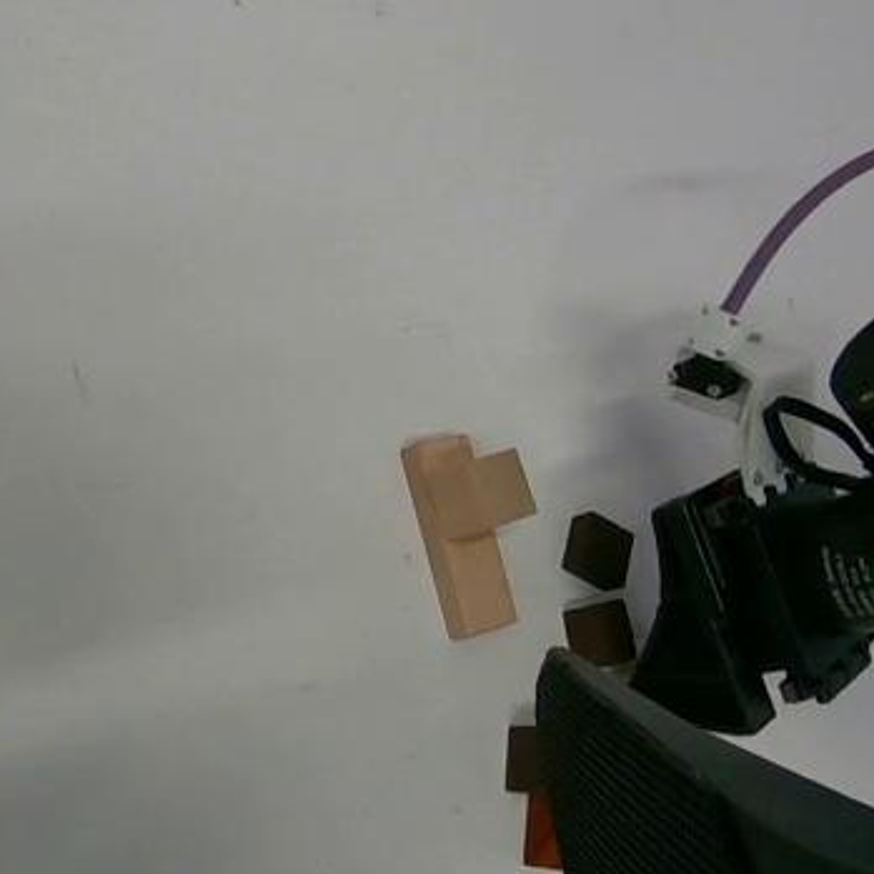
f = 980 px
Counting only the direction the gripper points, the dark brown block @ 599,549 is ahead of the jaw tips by 22.5 cm.
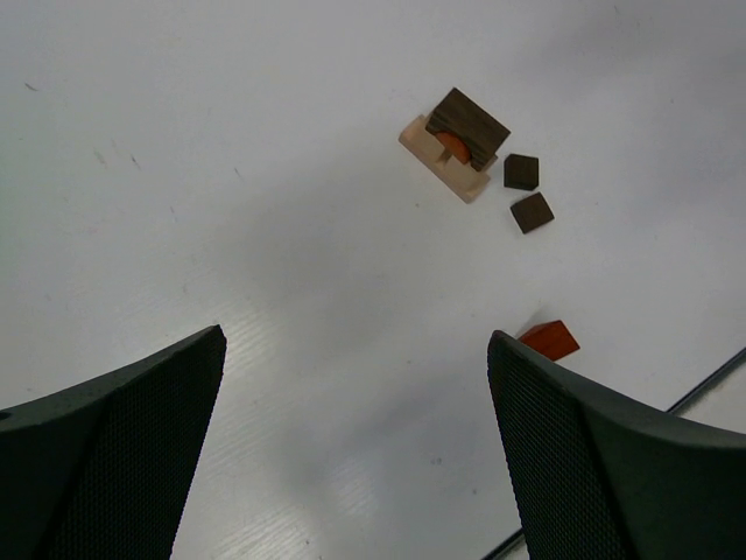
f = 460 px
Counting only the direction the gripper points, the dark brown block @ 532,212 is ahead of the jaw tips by 24.1 cm.
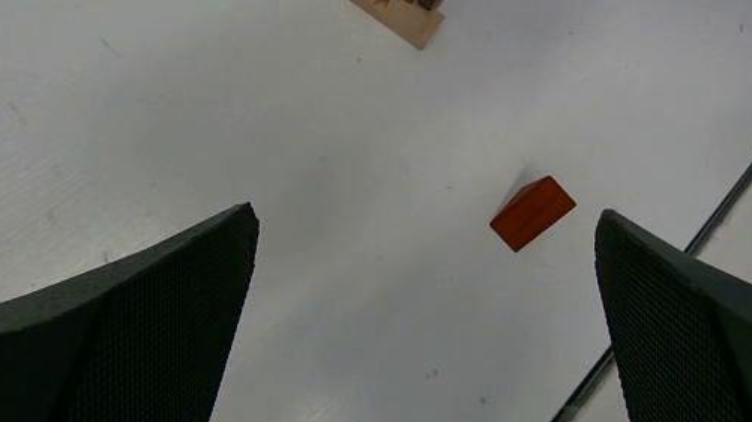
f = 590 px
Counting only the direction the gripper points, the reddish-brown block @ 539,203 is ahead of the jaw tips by 15.3 cm.
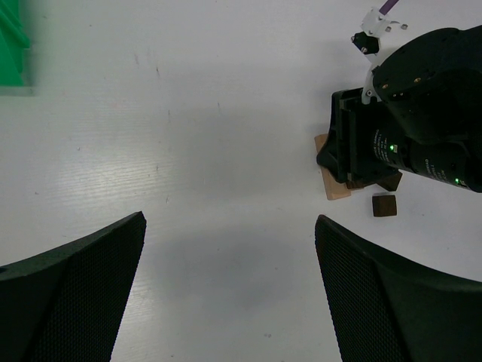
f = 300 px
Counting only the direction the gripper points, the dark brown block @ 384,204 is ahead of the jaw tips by 16.4 cm.
